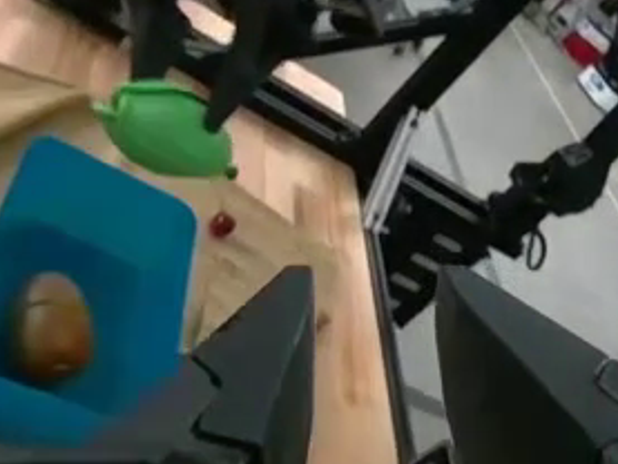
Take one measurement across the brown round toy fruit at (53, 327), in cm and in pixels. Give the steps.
Physical span ≈ 4.1 cm
Edge pixels: (16, 327), (92, 327)
Apparent span = 92 − 16 = 76 px
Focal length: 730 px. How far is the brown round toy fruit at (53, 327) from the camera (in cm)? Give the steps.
Distance from the camera = focal length × physical span / apparent span = 730 × 4.1 / 76 = 39.4 cm
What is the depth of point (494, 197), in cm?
101.2
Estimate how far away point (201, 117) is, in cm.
33.7
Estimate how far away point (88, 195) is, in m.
0.505
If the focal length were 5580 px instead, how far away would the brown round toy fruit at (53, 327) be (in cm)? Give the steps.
Distance from the camera = focal length × physical span / apparent span = 5580 × 4.1 / 76 = 301.0 cm
